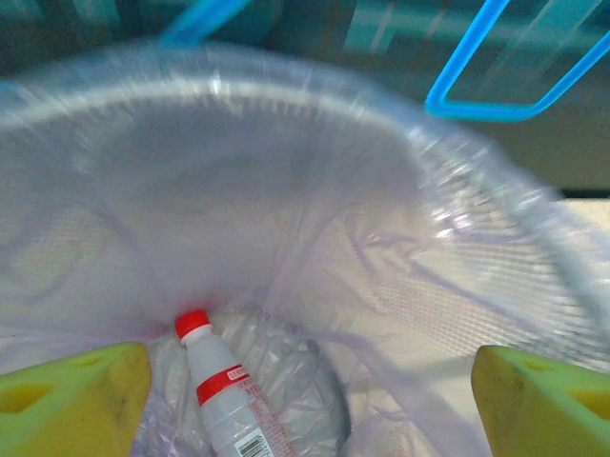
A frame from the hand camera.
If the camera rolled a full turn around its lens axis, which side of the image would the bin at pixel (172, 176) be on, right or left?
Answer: Left
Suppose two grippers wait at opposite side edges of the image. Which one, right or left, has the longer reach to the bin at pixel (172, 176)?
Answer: Right
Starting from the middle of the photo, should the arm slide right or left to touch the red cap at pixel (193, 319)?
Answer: Left
